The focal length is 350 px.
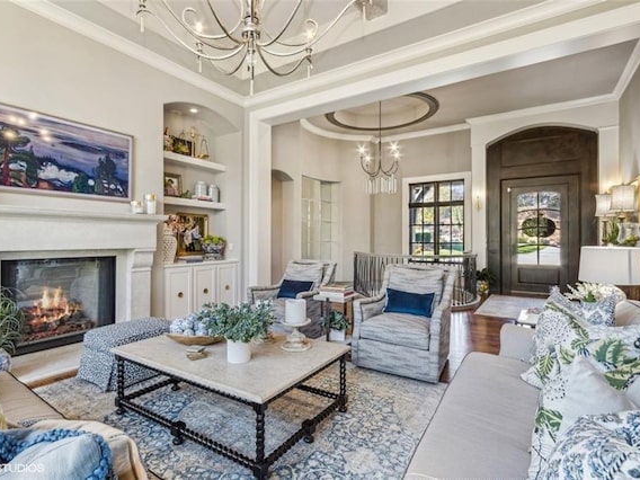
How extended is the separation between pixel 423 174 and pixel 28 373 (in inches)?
313

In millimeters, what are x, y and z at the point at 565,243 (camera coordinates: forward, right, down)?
(7167, 4837, 79)

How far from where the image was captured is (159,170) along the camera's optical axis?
171 inches

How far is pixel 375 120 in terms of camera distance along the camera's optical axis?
8.14 meters

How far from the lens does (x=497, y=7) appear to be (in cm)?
340

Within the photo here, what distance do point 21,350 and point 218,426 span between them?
2.48 metres

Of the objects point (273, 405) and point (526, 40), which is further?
point (526, 40)

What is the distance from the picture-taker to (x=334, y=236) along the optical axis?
8.87 meters

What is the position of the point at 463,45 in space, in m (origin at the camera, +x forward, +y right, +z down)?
(3.70, 1.47, -2.00)

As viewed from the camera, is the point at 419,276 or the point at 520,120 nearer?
the point at 419,276

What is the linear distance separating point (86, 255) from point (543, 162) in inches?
318

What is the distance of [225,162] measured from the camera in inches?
219

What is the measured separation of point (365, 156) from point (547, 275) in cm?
461

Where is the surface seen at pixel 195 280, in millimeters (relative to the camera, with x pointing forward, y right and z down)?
(4830, -1717, 551)

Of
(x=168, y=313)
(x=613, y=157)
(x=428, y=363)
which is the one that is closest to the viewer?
(x=428, y=363)

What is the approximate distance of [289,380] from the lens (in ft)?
6.28

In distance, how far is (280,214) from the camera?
7.28 meters

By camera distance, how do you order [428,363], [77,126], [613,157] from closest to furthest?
[428,363] → [77,126] → [613,157]

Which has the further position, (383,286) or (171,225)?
(171,225)

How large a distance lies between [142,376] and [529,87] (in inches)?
265

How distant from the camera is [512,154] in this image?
25.0 feet

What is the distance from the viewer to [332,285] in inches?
152

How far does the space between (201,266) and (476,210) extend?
5638 mm
